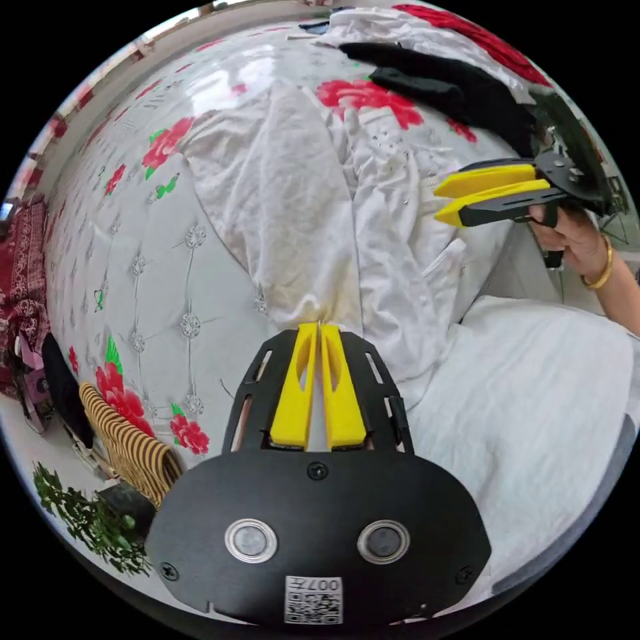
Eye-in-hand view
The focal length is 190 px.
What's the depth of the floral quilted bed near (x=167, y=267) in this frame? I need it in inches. 7.0
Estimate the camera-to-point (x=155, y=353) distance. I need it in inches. 7.6
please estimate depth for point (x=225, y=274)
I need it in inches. 7.2
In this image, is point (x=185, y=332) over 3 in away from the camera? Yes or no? Yes
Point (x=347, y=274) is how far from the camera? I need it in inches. 6.9
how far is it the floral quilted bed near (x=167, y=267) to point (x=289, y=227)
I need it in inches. 6.4
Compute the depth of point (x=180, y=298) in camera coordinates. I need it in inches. 7.3
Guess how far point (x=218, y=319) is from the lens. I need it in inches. 7.4
